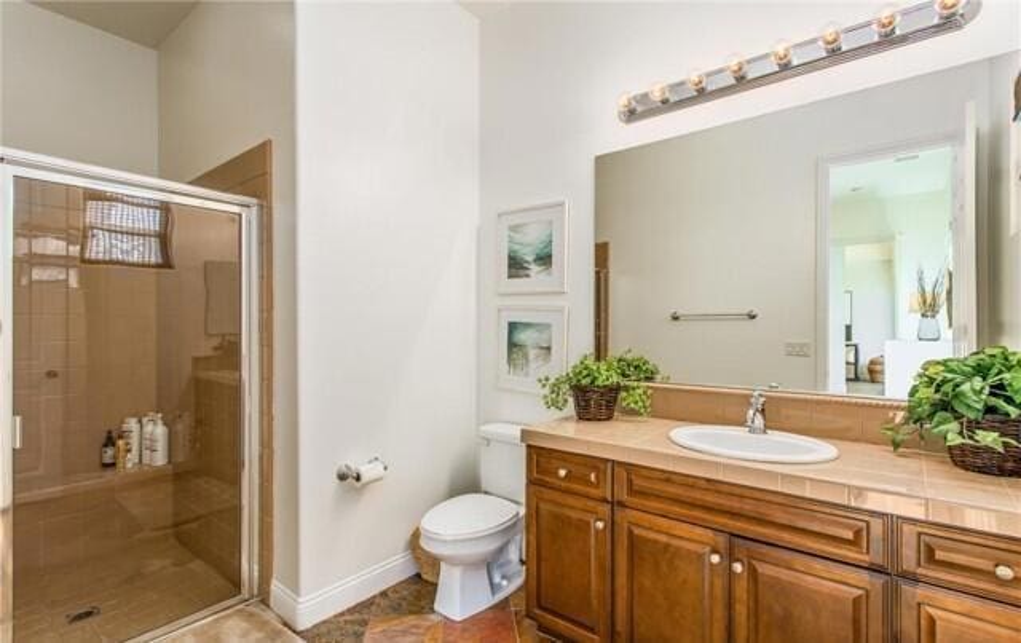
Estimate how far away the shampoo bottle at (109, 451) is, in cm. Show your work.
Opposite edges: (108, 429), (108, 468)
Actual size ≈ 18.9 cm
Size in pixels = 468 - 429 = 39 px
Focal length ≈ 490 px
Depth = focal length * actual size / size in pixels = 490 * 18.9 / 39 = 237.5 cm
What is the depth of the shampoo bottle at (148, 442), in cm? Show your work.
Opposite edges: (148, 413), (147, 465)
Actual size ≈ 25.9 cm
Size in pixels = sqrt((148 - 147)^2 + (465 - 413)^2) = 52 px
Depth = focal length * actual size / size in pixels = 490 * 25.9 / 52 = 244.1 cm
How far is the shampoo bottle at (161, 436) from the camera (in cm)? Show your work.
Opposite edges: (159, 413), (159, 466)
Actual size ≈ 26.4 cm
Size in pixels = 466 - 413 = 53 px
Depth = focal length * actual size / size in pixels = 490 * 26.4 / 53 = 244.1 cm
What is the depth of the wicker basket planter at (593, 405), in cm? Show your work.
Opposite edges: (571, 396), (619, 396)
Actual size ≈ 19.7 cm
Size in pixels = 619 - 571 = 48 px
Depth = focal length * actual size / size in pixels = 490 * 19.7 / 48 = 201.1 cm
